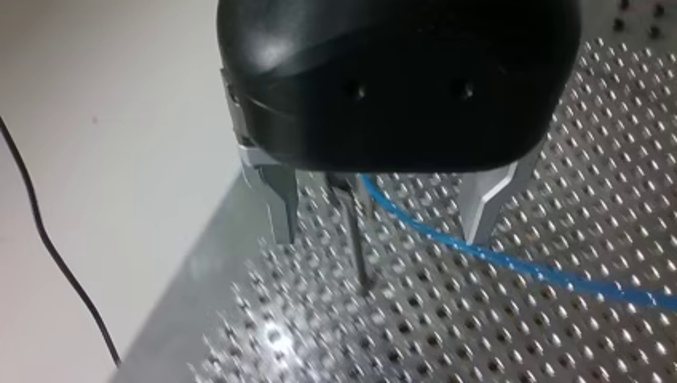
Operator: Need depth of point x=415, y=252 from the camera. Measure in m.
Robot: 0.355m or so.
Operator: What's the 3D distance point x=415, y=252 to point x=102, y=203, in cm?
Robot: Best guess: 26.2cm.
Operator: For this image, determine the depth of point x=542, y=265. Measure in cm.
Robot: Estimated at 34.0cm.
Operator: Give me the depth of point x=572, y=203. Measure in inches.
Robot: That's 14.3in.
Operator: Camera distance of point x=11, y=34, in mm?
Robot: It's about 530mm away.
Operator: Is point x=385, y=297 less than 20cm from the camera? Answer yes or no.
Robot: No.
